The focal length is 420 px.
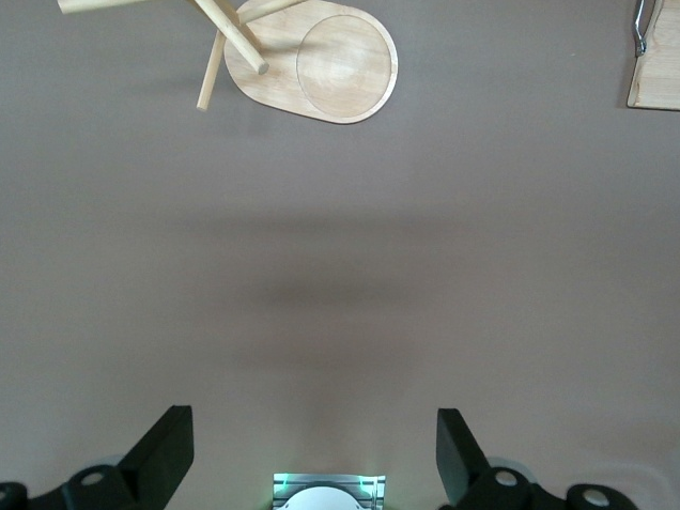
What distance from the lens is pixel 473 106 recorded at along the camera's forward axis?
54.2 cm

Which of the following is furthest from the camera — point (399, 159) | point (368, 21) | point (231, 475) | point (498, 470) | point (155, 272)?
point (231, 475)

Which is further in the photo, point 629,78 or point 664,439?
point 664,439

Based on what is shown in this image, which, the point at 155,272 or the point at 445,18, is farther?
the point at 155,272

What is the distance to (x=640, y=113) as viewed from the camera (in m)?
0.55

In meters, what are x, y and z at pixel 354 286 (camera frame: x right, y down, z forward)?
(0.021, 0.046, 0.611)

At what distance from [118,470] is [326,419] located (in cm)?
61.0

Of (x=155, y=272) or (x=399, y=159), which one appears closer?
(x=399, y=159)

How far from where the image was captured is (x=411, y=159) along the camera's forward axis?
22.07 inches

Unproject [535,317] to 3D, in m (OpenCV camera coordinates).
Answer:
(0.299, 0.095, 0.629)

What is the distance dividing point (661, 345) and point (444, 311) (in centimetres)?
35.8

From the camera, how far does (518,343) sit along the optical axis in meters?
0.64

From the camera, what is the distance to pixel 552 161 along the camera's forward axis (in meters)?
0.56

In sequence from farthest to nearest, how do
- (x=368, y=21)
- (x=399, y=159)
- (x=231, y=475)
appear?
(x=231, y=475), (x=399, y=159), (x=368, y=21)

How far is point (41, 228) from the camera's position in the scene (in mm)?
579

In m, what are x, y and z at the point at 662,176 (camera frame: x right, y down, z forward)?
(0.450, -0.109, 0.571)

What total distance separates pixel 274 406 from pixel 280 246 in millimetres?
271

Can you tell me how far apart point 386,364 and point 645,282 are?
41.0 cm

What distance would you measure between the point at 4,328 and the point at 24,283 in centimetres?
8.4

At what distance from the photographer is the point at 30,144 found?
548 millimetres

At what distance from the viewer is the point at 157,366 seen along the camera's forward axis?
644 millimetres

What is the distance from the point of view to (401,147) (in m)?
0.56

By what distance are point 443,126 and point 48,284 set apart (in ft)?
1.98
